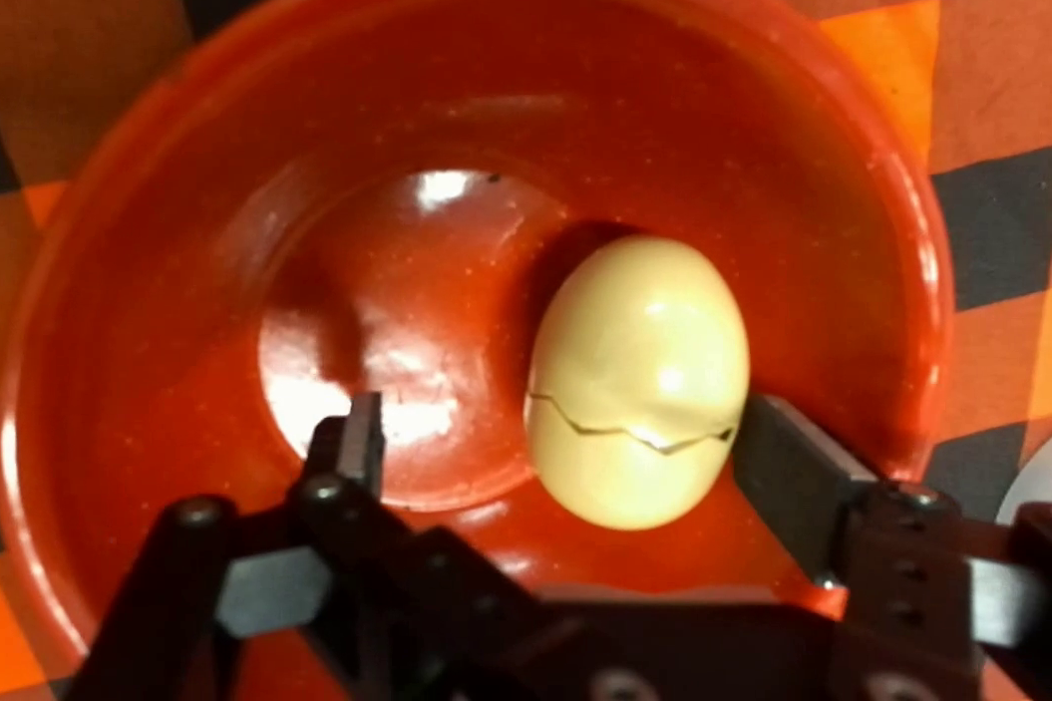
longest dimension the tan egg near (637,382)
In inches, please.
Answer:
I'd say 2.4 in.
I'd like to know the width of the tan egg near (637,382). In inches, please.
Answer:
I'd put it at 1.7 in.
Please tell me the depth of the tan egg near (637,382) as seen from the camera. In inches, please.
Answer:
Roughly 5.5 in from the viewpoint.
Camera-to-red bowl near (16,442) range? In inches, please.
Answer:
It's 4.8 in away.
